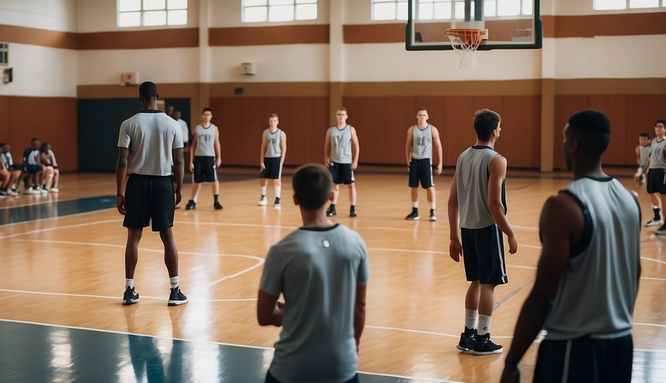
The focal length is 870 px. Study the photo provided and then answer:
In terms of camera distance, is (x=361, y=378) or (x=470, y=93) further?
(x=470, y=93)

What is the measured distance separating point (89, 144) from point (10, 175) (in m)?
8.69

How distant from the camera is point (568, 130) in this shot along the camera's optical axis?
10.7 ft

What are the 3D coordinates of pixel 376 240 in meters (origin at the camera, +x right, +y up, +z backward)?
(0.60, -0.68, -12.02)

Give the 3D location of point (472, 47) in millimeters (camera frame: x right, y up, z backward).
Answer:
(2242, 2328, -14210)

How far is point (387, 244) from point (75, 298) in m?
4.76

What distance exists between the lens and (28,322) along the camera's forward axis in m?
7.03

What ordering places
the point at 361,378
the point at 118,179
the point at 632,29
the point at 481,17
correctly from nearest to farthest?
the point at 361,378, the point at 118,179, the point at 481,17, the point at 632,29

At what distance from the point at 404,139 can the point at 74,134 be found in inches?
406

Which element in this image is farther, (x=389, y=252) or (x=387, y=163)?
(x=387, y=163)

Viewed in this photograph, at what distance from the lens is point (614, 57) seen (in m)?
23.3

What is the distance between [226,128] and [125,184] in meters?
19.2

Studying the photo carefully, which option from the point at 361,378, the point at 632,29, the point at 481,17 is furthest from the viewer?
the point at 632,29

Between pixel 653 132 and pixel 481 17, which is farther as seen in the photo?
pixel 653 132

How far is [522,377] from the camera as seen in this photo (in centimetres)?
565

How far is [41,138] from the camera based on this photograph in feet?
83.1

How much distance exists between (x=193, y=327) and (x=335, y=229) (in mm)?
3956

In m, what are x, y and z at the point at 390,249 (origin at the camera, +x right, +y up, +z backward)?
(0.74, -0.75, -11.23)

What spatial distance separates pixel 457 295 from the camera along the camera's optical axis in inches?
329

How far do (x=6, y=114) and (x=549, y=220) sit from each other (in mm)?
22931

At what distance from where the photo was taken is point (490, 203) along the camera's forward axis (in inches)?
232

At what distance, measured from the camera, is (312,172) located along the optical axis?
127 inches

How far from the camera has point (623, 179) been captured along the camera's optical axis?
2258cm
